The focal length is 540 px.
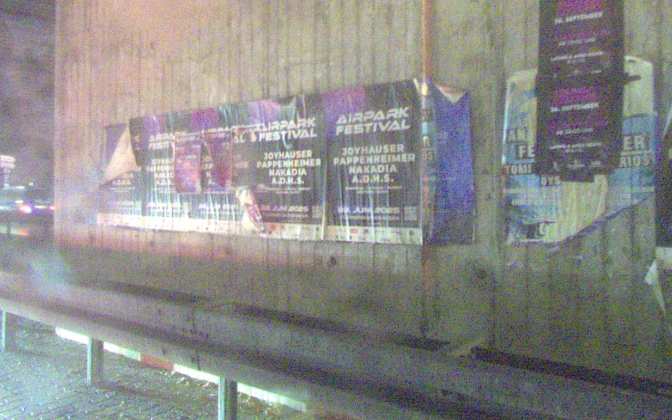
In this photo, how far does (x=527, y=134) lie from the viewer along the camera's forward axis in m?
2.54

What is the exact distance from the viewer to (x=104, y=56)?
14.2ft

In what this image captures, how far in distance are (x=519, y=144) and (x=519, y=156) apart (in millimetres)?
51

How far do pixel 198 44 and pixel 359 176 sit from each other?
157 cm

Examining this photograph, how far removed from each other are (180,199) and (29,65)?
13.9m

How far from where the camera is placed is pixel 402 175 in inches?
113

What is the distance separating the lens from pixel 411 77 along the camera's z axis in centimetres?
283

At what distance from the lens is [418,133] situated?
2.81m

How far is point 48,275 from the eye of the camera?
842cm

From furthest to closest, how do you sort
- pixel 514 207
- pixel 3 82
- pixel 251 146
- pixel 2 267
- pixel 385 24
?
pixel 3 82 > pixel 2 267 > pixel 251 146 > pixel 385 24 > pixel 514 207

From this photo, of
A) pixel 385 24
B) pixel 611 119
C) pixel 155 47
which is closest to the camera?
pixel 611 119

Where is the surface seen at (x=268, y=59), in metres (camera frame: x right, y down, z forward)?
(-0.43, -0.92, 3.35)

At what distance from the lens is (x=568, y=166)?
245 centimetres

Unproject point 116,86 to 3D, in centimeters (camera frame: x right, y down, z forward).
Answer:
(-177, -97, 420)

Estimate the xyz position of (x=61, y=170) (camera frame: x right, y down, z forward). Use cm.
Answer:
(-250, -35, 472)

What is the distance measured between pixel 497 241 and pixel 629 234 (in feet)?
1.75

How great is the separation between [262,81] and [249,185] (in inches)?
25.4

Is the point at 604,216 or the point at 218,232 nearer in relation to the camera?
the point at 604,216

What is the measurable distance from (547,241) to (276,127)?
5.39 ft

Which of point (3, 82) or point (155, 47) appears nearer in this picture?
point (155, 47)

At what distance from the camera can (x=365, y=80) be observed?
2997 millimetres

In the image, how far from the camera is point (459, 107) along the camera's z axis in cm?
279
